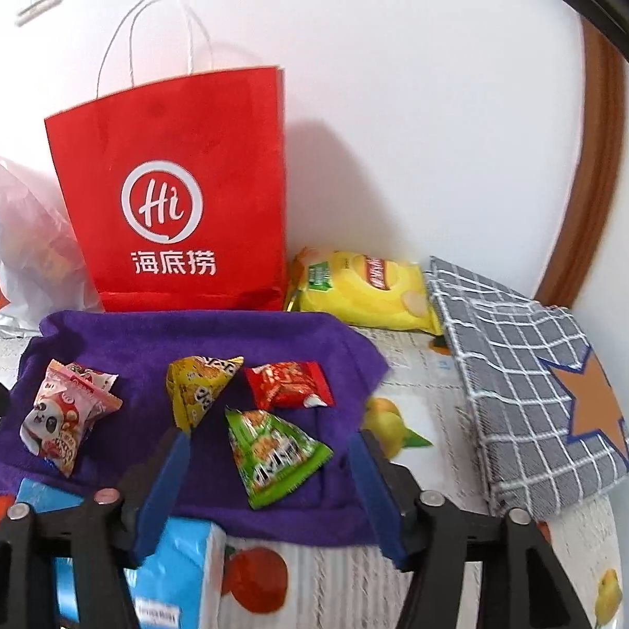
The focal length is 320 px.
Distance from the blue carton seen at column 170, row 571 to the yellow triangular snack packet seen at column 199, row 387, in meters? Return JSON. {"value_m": 0.145}
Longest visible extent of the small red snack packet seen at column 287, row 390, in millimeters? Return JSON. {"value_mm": 68}
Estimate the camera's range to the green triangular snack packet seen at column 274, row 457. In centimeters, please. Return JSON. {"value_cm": 21.7}
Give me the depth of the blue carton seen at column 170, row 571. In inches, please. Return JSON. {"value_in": 5.4}
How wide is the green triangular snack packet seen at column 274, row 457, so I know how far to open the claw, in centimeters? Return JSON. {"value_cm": 6.0}
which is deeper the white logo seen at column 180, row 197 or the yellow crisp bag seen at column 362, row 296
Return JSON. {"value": "yellow crisp bag"}
